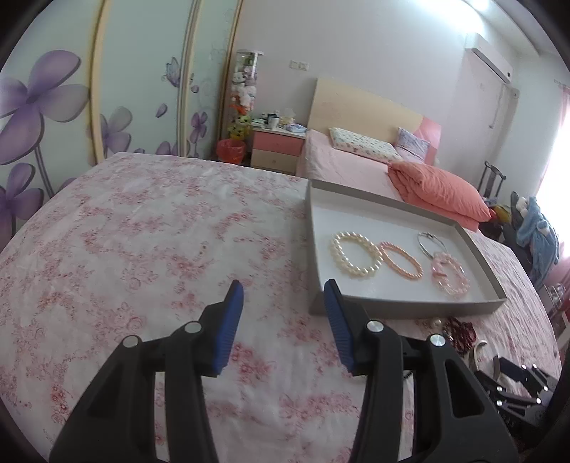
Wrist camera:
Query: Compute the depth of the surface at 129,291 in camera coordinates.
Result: roughly 15.8 centimeters
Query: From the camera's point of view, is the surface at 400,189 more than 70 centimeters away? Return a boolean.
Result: true
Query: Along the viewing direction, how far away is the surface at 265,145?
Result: roughly 183.1 centimeters
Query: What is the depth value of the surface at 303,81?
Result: roughly 174.0 centimeters
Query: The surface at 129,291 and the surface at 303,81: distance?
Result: roughly 221.3 centimeters
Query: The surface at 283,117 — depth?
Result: roughly 189.1 centimeters
